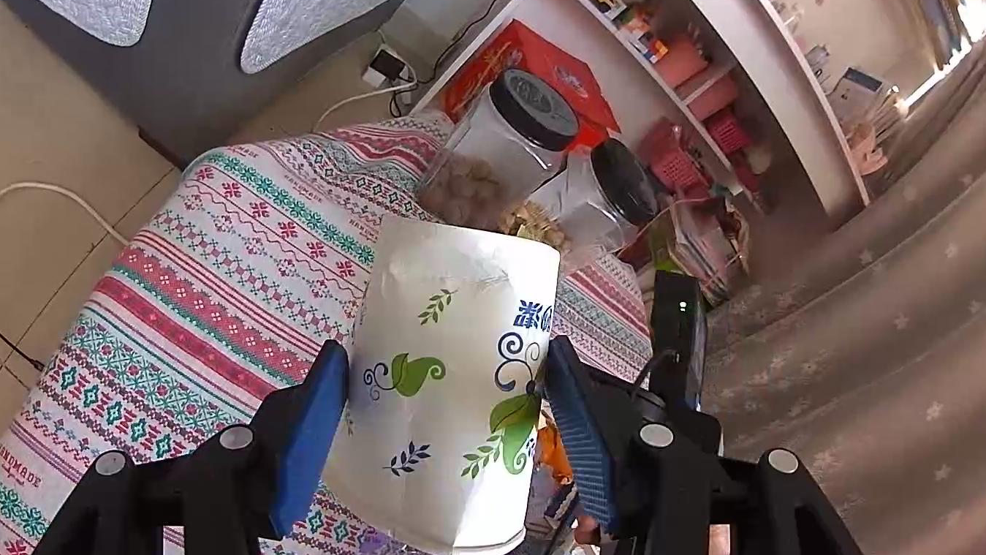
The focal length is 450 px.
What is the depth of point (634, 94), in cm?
119.2
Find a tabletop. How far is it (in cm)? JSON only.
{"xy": [222, 282], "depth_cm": 28.7}
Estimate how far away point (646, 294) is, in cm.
113.4
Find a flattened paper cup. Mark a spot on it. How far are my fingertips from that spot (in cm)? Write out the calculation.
Where the fingertips would meet: at (446, 356), depth ≈ 13.1 cm
Flattened paper cup: at (456, 377), depth ≈ 9.9 cm
Forward = object depth - fingertip depth = 9.9 - 13.1 = -3.2 cm
Right of the fingertips ≈ 0.2 cm
Down from the fingertips ≈ -0.3 cm
Straight-line distance = √(forward² + right² + down²) = √((-3.2)² + 0.2² + (-0.3)²) = 3.2 cm
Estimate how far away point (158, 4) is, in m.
0.39
